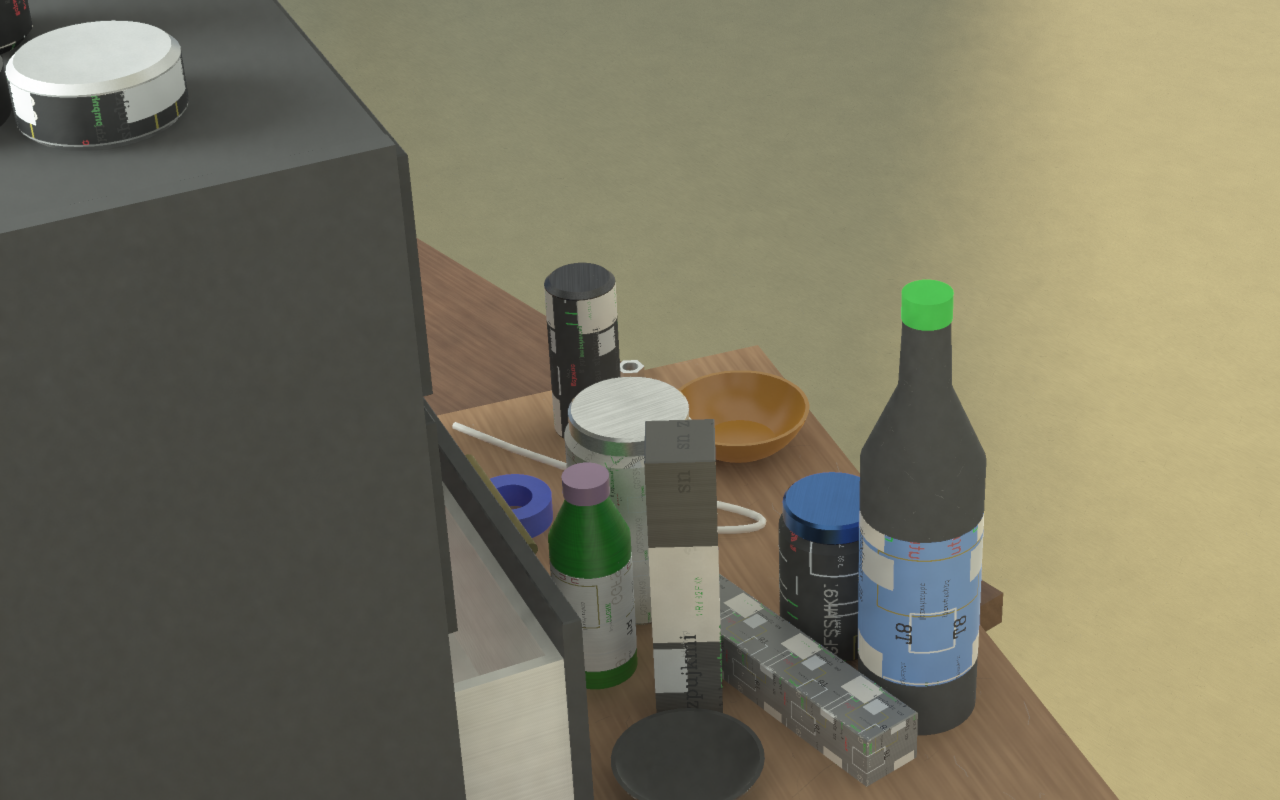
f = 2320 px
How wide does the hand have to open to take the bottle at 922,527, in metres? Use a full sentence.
For the bottle at 922,527, the width is 0.07 m.

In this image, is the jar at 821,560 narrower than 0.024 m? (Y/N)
N

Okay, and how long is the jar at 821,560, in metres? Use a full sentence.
In the real world, the longest dimension of the jar at 821,560 is about 0.11 m.

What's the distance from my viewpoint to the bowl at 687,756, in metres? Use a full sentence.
The scene depth at the bowl at 687,756 is 1.45 m.

